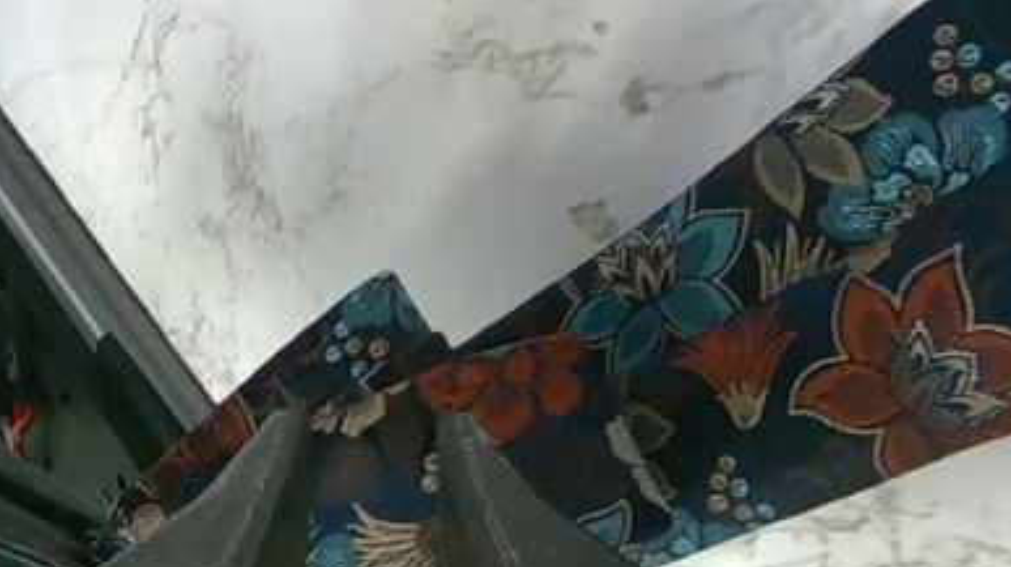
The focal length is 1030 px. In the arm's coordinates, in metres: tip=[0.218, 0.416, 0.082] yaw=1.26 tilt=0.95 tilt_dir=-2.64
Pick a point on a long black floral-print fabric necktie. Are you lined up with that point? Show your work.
Long black floral-print fabric necktie: at (967, 244)
Where the gripper would land if it went straight down: (425, 413)
Gap right in the image ~ 0.060 m
Gap up in the image ~ 0.029 m
Image right, in the arm's axes = (cos(yaw), sin(yaw)) = (cos(1.26), sin(1.26)) = (0.306, 0.952)
Image up, in the arm's axes = (-sin(yaw), cos(yaw)) = (-0.952, 0.306)
Move = gap right * image right + gap up * image up = 0.060 * (0.306, 0.952) + 0.029 * (-0.952, 0.306) = (-0.009, 0.066) m
New position = tip + move = (0.218, 0.416) + (-0.009, 0.066) = (0.209, 0.482) m
Distance to move = sqrt((-0.009)**2 + 0.066**2) = 0.067 m
Lined up (within 0.02 m)? 0.067 >= 0.02, so no
